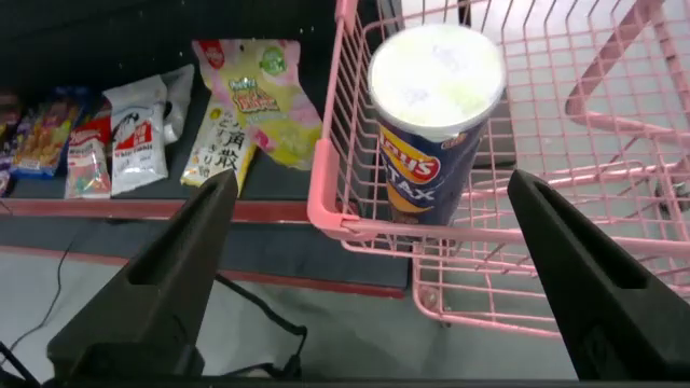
1. At what distance from the camera does the can at pixel (433, 119) appear? Roughly is fine. Don't guess: give "absent" if it isn't shown.
17cm
2. In this image, which is closer: point (226, 97) or point (375, 272)?
point (226, 97)
